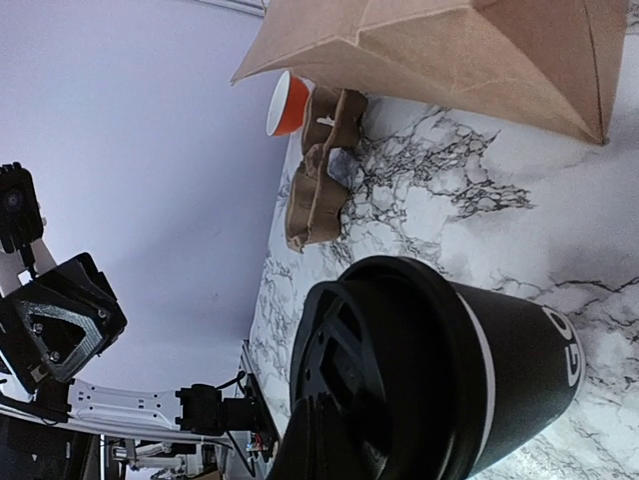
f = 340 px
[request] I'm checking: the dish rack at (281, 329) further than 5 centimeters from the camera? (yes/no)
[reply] No dish rack in this image.
[request] I need the actual distance from the spot at (531, 43) to the spot at (308, 131), not the on-screen one. (in cm)
[reply] About 35.7 centimeters.
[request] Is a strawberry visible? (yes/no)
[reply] No.
[request] Give a pixel on any cup, and its distance along the optical axis in cm.
[reply] (519, 361), 8.4 centimeters
